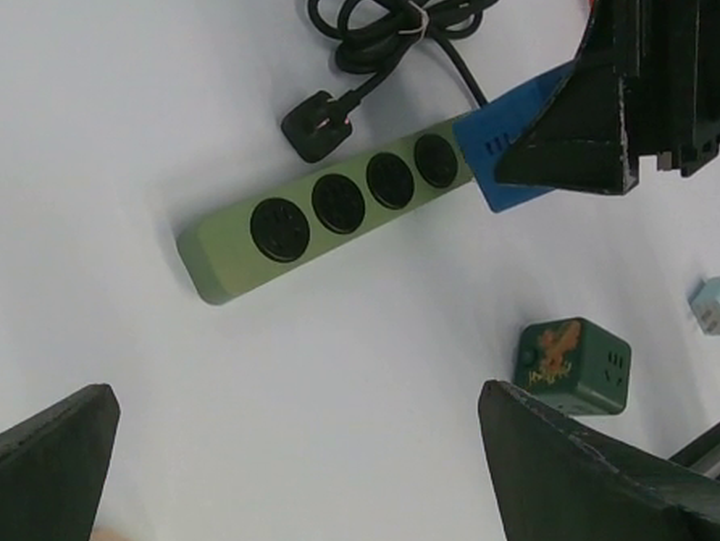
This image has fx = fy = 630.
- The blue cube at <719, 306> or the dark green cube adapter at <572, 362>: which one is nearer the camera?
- the dark green cube adapter
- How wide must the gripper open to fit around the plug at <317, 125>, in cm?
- 4.5 centimetres
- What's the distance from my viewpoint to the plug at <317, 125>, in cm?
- 38.6 centimetres
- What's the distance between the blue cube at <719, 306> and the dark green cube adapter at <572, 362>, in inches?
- 10.5 inches
